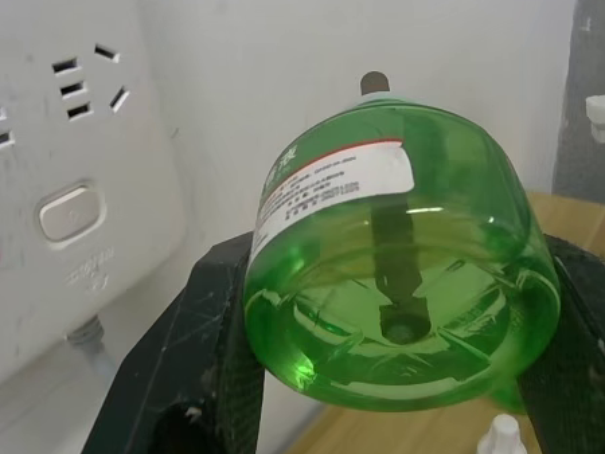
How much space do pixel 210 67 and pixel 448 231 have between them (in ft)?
0.58

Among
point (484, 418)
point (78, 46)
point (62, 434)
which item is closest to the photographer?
point (78, 46)

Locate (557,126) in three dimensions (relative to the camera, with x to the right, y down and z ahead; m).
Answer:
(0.323, -0.127, 0.647)

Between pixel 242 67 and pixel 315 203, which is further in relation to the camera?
pixel 242 67

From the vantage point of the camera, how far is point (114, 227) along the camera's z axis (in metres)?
0.17

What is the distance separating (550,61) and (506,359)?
1.912ft

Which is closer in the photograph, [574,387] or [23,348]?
[574,387]

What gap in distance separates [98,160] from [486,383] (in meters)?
0.13

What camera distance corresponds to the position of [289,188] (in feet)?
0.23

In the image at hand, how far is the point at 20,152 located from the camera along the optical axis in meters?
0.14

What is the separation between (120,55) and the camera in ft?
0.52

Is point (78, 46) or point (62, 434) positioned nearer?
point (78, 46)

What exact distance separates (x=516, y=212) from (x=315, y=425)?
30.3 cm

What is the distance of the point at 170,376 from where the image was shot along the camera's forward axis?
2.45 inches

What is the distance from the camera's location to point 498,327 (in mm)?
69

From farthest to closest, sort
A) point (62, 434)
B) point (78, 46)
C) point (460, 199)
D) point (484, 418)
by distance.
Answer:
point (484, 418) → point (62, 434) → point (78, 46) → point (460, 199)

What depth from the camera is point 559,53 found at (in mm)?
580

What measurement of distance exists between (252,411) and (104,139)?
113 millimetres

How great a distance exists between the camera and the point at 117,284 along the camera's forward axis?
0.584 ft

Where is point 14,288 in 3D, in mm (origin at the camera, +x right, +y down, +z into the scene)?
(-77, 16, 148)

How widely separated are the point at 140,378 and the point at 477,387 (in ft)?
0.15

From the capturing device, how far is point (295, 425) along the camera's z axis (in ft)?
1.07

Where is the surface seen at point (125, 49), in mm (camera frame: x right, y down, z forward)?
(-53, -53, 160)
